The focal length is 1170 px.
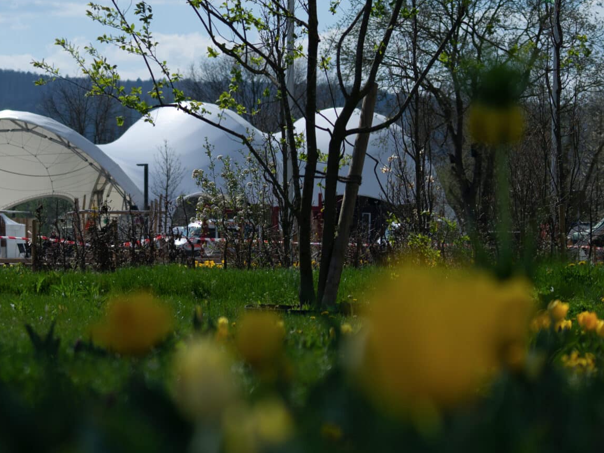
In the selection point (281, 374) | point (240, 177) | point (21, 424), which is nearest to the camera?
point (21, 424)

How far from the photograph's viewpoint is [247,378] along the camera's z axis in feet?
9.07

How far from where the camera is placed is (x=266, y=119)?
31.5 metres

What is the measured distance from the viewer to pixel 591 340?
342cm

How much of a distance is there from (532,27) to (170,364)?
86.9 ft

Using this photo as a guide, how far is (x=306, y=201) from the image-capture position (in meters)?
8.19

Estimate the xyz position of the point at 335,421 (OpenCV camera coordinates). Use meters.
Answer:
(0.04, 0.25, 1.56)

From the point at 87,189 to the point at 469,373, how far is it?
46.2m

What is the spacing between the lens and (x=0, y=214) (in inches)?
1308

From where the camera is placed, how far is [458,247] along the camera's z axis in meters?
12.8

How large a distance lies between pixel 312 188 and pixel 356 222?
981cm

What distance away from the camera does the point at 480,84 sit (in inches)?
61.3

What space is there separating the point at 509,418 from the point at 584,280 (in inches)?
386

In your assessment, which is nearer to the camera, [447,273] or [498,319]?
[498,319]

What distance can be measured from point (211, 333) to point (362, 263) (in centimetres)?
1332

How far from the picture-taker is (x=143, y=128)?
168ft

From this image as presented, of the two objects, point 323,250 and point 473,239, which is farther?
point 323,250

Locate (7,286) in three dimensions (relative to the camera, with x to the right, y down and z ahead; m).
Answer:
(-2.79, 0.57, 10.97)

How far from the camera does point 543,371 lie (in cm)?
194

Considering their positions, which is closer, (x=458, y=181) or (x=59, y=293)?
(x=59, y=293)

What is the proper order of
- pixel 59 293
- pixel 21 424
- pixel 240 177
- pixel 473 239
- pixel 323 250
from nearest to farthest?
pixel 21 424, pixel 473 239, pixel 323 250, pixel 59 293, pixel 240 177

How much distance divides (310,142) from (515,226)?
7.90 meters

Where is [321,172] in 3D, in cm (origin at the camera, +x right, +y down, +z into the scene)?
(14, -40, 865)
